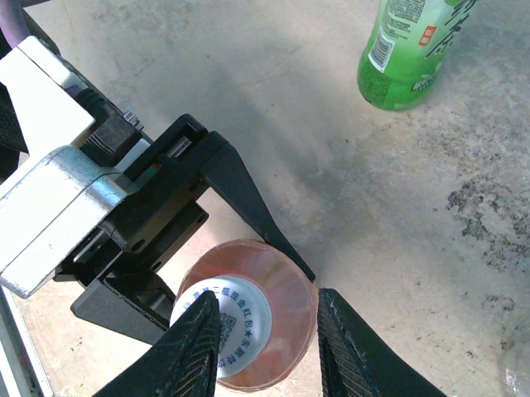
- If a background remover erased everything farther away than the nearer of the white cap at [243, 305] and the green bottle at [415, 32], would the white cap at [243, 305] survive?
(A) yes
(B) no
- A
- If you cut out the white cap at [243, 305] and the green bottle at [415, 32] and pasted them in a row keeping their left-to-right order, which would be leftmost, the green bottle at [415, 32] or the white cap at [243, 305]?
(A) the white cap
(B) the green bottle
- A
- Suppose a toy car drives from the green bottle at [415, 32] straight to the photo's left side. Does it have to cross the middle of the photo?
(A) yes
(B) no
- A
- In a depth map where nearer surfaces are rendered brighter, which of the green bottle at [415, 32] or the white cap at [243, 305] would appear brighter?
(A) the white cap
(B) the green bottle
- A
